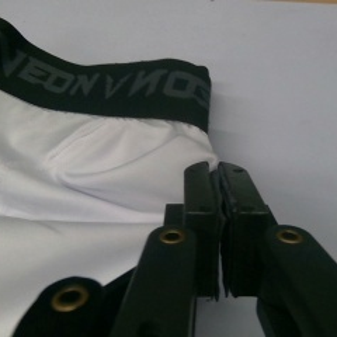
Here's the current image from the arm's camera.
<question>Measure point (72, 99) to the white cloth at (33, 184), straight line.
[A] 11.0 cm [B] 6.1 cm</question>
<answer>[B]</answer>
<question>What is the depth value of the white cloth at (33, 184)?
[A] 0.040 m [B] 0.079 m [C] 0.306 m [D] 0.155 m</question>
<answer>[D]</answer>
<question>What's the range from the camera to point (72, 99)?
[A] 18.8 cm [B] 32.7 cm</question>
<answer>[A]</answer>
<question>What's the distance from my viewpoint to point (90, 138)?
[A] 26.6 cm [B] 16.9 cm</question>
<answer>[B]</answer>
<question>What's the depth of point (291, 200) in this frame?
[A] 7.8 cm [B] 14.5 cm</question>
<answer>[B]</answer>
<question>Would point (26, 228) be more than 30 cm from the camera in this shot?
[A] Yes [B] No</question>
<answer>[B]</answer>
